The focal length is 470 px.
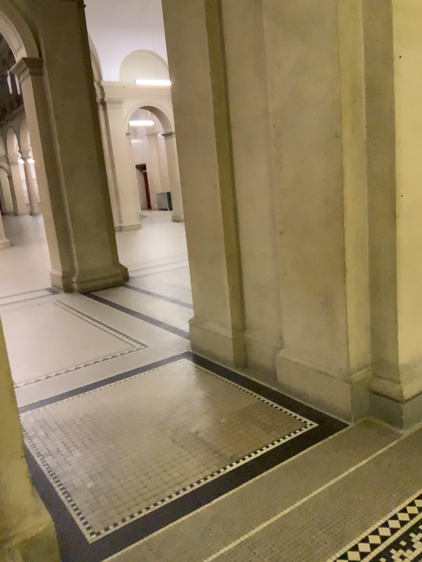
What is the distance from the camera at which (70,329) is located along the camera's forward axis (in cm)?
489

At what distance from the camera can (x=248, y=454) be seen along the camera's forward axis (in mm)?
2428

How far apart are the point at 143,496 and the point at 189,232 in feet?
6.79

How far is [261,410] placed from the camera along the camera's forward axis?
2.88 m

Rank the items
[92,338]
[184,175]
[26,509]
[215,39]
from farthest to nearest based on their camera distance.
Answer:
1. [92,338]
2. [184,175]
3. [215,39]
4. [26,509]

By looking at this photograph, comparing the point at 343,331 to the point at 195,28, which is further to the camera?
the point at 195,28

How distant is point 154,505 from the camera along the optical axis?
2107 mm

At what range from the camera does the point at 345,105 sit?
2.45 meters

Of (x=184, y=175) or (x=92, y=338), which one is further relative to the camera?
(x=92, y=338)

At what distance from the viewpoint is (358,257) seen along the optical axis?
257cm

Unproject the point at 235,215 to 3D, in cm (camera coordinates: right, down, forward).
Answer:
(18, -44, 342)

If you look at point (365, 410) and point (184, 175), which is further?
point (184, 175)

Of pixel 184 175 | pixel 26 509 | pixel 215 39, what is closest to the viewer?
pixel 26 509

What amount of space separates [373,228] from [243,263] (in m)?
1.13

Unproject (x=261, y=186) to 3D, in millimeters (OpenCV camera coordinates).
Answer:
(341, -585, 3100)

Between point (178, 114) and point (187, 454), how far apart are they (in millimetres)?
2426

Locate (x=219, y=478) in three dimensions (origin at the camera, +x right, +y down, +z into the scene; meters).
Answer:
(0.05, 0.98, 2.25)

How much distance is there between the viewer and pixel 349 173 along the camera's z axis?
2.48 m

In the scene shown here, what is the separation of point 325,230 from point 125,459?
1.65m

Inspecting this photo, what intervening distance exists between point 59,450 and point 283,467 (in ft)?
4.12

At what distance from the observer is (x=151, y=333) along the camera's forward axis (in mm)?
4527

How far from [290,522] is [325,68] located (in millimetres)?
2146

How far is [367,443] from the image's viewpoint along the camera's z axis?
2436 mm
